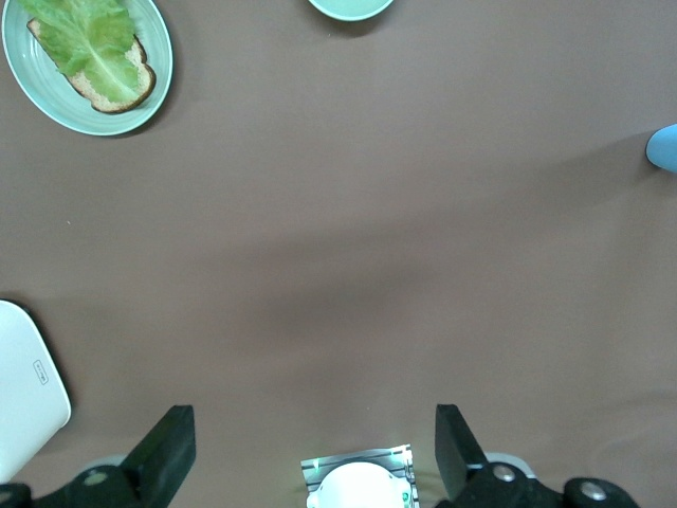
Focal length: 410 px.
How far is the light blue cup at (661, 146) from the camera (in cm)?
57.2
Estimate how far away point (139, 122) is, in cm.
52.8
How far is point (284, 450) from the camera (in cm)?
70.8
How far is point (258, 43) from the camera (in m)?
0.526
